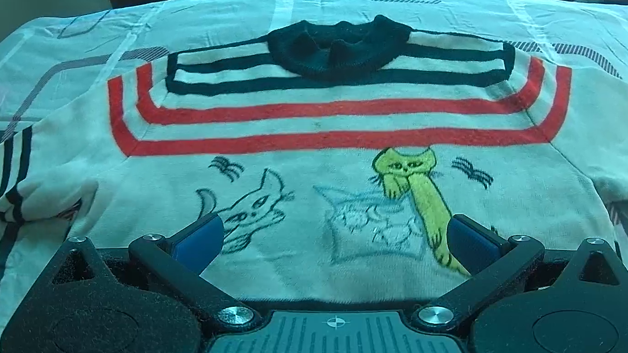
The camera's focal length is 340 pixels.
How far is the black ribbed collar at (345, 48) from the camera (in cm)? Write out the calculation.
Real span ≈ 14.2 cm
Edges: (272, 54), (404, 44)
Span in the image = √((404 − 272)² + (54 − 44)²) = 132 px
Depth = focal length × real span / span in the image = 340 × 14.2 / 132 = 36.6 cm
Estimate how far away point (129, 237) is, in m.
0.214
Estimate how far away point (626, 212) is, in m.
0.202
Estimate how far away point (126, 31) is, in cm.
43.7
